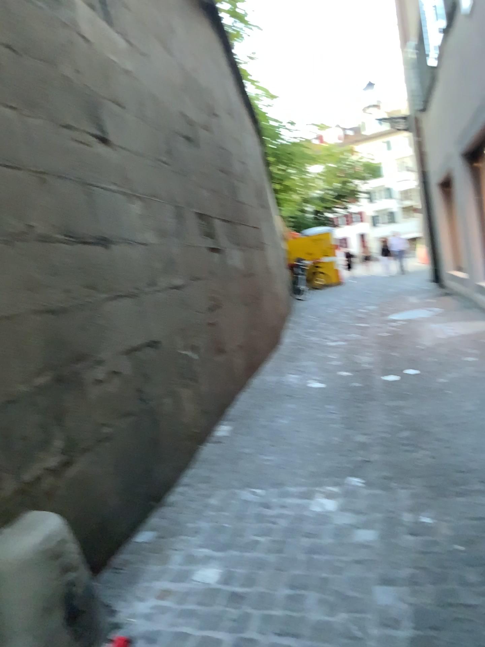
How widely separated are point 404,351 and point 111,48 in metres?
3.45

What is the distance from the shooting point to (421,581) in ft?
6.30

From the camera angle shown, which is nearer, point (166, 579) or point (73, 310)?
point (166, 579)

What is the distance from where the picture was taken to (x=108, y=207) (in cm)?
277

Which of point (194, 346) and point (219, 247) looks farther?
point (219, 247)

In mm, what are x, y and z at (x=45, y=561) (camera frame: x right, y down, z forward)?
(-657, 820, 1793)

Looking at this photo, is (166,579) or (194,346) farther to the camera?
(194,346)

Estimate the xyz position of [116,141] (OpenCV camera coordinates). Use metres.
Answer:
(-0.70, -0.98, 2.99)

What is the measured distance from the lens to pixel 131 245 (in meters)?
2.90

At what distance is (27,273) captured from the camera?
233 centimetres

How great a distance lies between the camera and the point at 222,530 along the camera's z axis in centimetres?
249

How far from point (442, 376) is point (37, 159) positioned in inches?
128

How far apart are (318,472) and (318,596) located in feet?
3.40

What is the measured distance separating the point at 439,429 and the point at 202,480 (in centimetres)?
147

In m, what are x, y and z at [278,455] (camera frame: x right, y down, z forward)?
(0.22, 0.84, 3.26)

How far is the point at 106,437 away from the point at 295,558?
3.32 ft

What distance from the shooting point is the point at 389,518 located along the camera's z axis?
237 cm

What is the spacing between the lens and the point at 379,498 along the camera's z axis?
256 centimetres

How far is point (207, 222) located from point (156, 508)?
2.17 metres

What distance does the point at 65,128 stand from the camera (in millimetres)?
2637

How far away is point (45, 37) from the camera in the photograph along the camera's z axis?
2551mm

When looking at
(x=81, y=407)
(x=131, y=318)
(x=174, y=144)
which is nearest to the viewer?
(x=81, y=407)

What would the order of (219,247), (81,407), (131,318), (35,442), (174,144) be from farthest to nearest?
(219,247) → (174,144) → (131,318) → (81,407) → (35,442)
